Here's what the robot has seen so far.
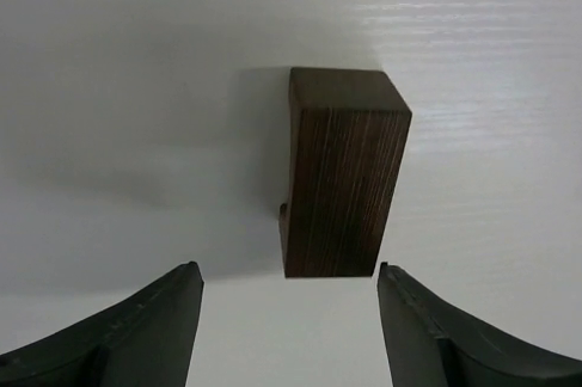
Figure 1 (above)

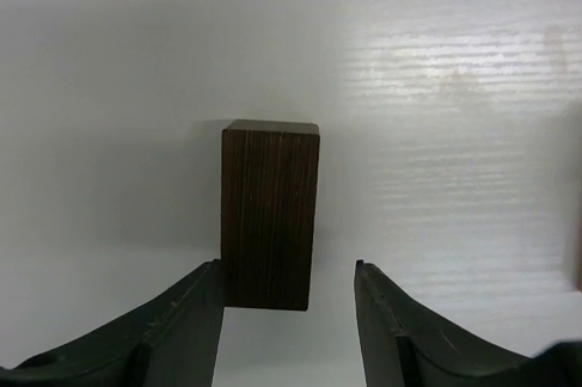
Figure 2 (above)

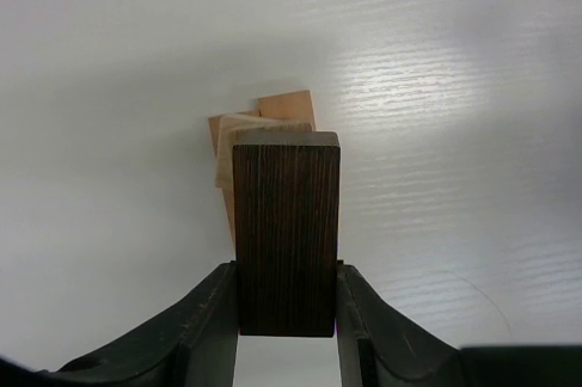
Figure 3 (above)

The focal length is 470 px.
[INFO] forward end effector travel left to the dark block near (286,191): 0.8 centimetres
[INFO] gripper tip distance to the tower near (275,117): 9.4 centimetres
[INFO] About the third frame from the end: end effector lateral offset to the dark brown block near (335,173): right 1.4 centimetres
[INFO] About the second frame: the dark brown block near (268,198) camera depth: 13.7 centimetres
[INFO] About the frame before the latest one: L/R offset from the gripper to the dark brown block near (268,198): left 0.5 centimetres
